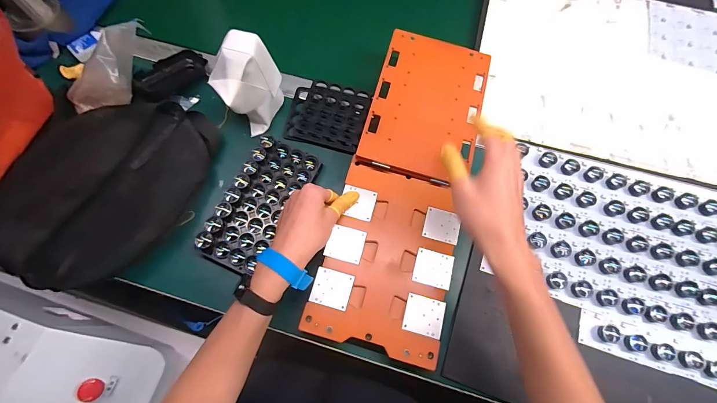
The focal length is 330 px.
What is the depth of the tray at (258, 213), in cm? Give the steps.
Opposite edges: (295, 148), (217, 263)
Actual size ≈ 19.6 cm
Apparent size = sqrt((295 - 217)^2 + (263 - 148)^2) = 139 px
Depth = focal length * actual size / apparent size = 330 * 19.6 / 139 = 46.5 cm
